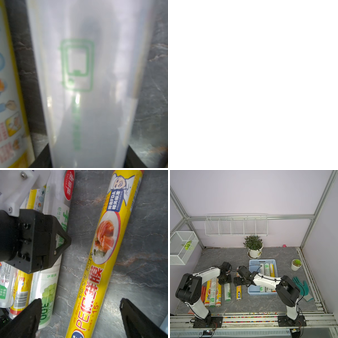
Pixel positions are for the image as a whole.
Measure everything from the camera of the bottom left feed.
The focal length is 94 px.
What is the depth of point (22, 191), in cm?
10.1
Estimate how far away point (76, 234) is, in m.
0.19
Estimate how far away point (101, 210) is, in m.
0.17
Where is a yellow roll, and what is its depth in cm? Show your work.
Pixel: (102, 260)
Endpoints: (90, 249), (116, 257)
Apparent span = √((116 − 90)² + (257 − 249)²) = 27 px
Real span ≈ 3.7 cm
Distance = focal length × real span ÷ apparent span = 94 × 3.7 ÷ 27 = 12.9 cm
